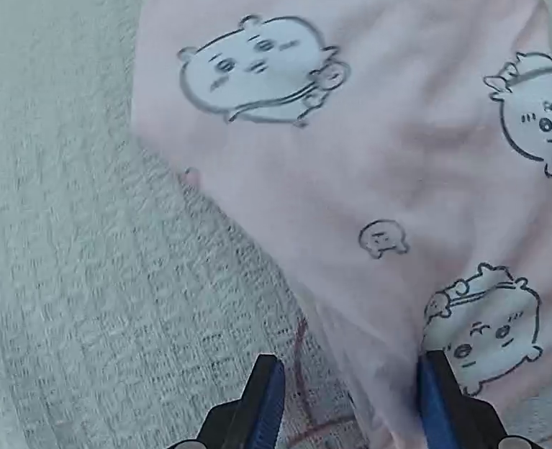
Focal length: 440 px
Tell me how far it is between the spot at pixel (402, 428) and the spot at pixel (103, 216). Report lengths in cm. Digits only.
13.5

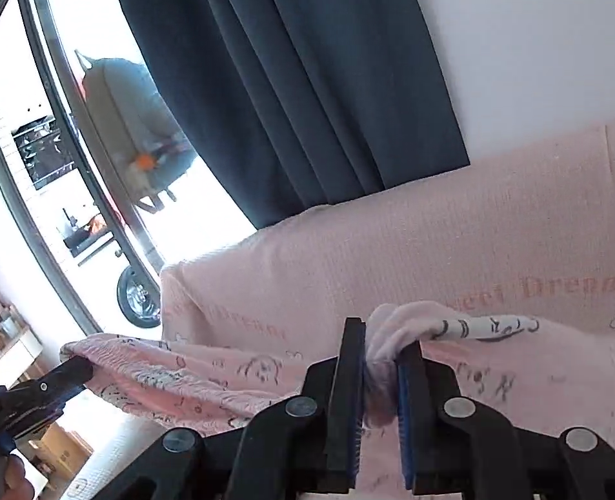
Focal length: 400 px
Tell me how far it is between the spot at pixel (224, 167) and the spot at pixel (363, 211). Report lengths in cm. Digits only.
23.5

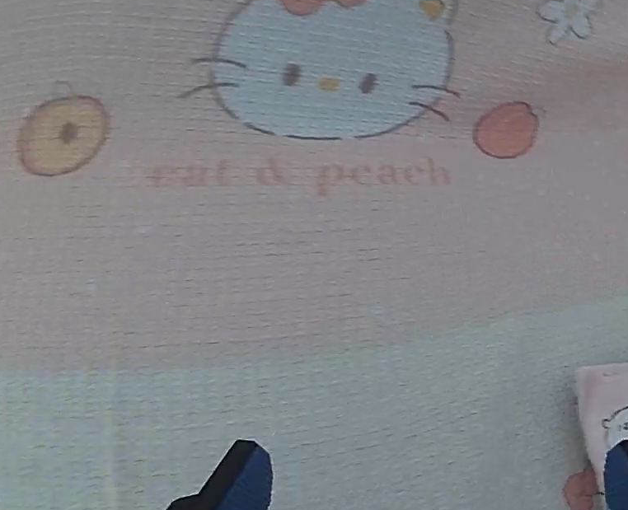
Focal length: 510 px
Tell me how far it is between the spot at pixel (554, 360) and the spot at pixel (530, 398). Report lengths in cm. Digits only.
3.6

